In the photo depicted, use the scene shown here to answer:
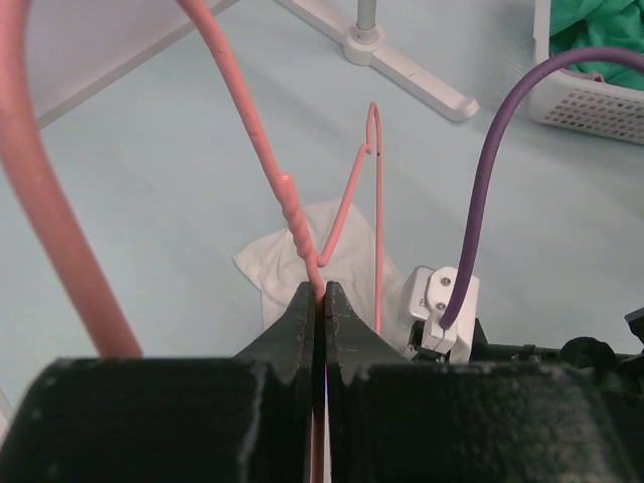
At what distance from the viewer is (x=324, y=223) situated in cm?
45.6

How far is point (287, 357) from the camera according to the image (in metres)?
0.078

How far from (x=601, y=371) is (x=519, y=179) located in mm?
309

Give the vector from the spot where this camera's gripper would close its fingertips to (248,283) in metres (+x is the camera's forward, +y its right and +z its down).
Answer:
(0.280, -0.083, 0.024)

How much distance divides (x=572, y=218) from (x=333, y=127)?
31.2 centimetres

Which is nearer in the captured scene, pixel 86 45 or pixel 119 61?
pixel 86 45

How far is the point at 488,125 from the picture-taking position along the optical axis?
51.6 centimetres

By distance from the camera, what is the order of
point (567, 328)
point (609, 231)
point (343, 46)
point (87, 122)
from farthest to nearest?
point (343, 46)
point (87, 122)
point (609, 231)
point (567, 328)

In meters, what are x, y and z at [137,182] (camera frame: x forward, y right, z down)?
(0.476, -0.229, -0.076)

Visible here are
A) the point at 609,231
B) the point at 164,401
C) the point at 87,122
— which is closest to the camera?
the point at 164,401

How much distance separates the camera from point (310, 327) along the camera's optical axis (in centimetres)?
9.8

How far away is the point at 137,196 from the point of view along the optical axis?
1.539 feet

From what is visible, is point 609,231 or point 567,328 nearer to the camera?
point 567,328

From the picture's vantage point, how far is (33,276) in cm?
42.8

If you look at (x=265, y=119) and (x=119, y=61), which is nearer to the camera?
(x=265, y=119)

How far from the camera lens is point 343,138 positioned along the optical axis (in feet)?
1.656

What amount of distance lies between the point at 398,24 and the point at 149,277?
19.70 inches

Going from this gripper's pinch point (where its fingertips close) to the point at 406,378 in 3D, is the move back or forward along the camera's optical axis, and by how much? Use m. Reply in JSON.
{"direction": "back", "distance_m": 0.116}

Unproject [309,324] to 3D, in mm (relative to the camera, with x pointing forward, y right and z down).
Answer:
(100, -4, 20)

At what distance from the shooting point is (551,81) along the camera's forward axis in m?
0.421

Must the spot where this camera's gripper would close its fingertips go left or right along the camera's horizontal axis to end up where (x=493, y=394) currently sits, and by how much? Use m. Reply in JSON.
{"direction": "right", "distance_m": 0.016}

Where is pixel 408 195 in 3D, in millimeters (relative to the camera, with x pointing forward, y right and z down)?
(473, 99, -59)

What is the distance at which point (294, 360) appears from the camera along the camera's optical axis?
7.7cm

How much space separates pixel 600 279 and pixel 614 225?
7.5cm

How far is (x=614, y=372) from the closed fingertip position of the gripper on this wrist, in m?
0.191

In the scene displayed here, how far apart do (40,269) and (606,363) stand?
53.1cm

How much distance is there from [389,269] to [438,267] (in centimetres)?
5.5
